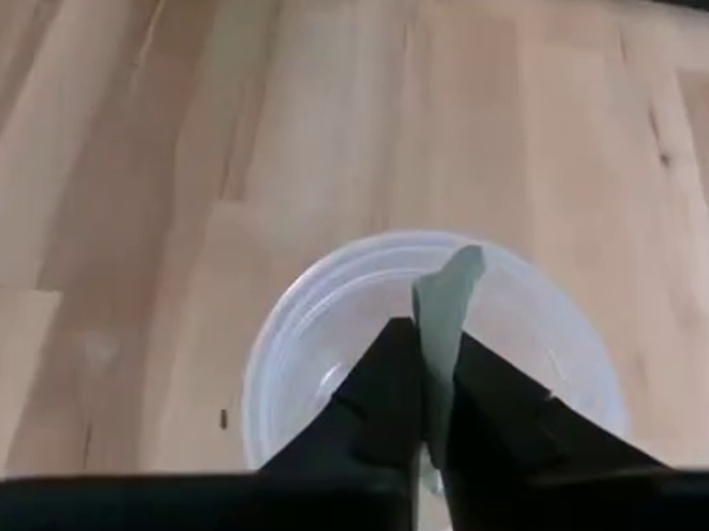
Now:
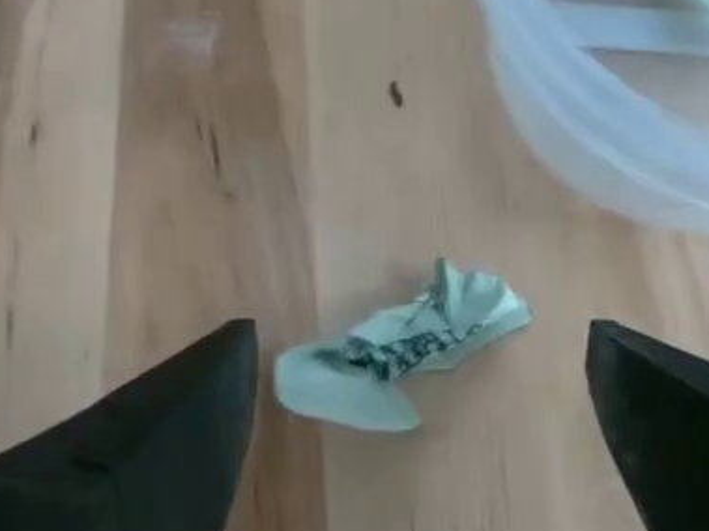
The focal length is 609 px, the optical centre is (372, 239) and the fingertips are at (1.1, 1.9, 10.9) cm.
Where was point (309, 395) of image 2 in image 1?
out of view
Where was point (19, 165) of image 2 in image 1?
out of view
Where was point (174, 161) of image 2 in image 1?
[56, 443]
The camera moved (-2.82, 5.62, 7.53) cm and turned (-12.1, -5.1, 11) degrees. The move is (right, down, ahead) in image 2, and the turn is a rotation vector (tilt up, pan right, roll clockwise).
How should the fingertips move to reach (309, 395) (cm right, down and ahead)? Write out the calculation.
Same point in image 1: out of view, so can't triangulate
Estimated depth ≈ 12.0 cm
Right of the camera = (x - centre x) × depth / focal length = (309 - 372) × 12.0 / 609 = -1.2 cm
Down from the camera = (y - centre y) × depth / focal length = (395 - 239) × 12.0 / 609 = 3.1 cm
Offset = (right, down, depth) - fingertips = (-1.2, 3.1, 12.0) - (1.1, 1.9, 10.9) = (-2.3, 1.2, 1.1) cm
If I closed now, would that point be between the fingertips? maybe
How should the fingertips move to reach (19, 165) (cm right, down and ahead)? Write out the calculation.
Same point in image 1: out of view, so can't triangulate
Estimated depth ≈ 13.6 cm
Right of the camera = (x - centre x) × depth / focal length = (19 - 372) × 13.6 / 609 = -7.9 cm
Down from the camera = (y - centre y) × depth / focal length = (165 - 239) × 13.6 / 609 = -1.7 cm
Offset = (right, down, depth) - fingertips = (-7.9, -1.7, 13.6) - (1.1, 1.9, 10.9) = (-9.0, -3.6, 2.7) cm
If I closed now, would that point be between the fingertips? no
